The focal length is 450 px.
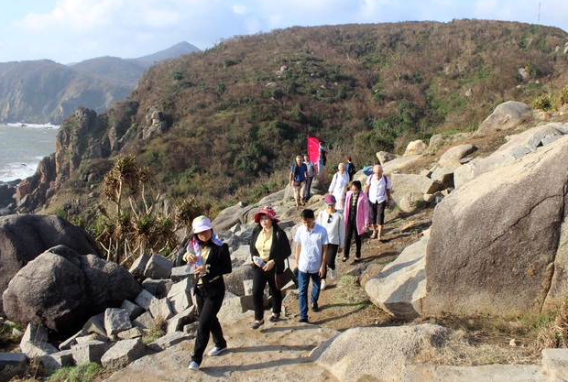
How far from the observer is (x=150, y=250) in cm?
1133

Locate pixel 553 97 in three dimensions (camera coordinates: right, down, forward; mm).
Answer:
(8893, -3081, 14851)

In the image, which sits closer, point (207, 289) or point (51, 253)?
point (207, 289)

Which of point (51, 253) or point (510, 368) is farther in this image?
point (51, 253)

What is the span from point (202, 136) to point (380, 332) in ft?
109

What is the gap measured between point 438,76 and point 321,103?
43.6ft

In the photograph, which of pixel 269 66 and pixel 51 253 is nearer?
pixel 51 253

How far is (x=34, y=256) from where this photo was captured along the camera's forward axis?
801 centimetres

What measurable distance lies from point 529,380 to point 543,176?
2269 mm

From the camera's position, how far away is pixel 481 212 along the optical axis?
4846 millimetres

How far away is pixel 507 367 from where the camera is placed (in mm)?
3367

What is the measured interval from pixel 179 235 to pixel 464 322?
11.6 metres

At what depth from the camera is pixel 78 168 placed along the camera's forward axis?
4123 centimetres

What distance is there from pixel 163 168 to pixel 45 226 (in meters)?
25.1

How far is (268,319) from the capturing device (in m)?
5.78

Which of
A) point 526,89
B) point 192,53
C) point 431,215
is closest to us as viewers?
point 431,215

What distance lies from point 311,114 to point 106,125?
2062 cm

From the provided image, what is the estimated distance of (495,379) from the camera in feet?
10.6

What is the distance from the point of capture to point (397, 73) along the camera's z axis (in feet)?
158

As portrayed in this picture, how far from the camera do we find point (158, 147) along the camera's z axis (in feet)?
116

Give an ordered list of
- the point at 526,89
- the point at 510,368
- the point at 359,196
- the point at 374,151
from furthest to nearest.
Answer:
the point at 526,89
the point at 374,151
the point at 359,196
the point at 510,368

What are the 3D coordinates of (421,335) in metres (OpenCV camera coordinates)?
(1.20, 1.26, 3.93)

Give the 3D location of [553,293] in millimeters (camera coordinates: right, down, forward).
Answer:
(2725, 1036, 4563)
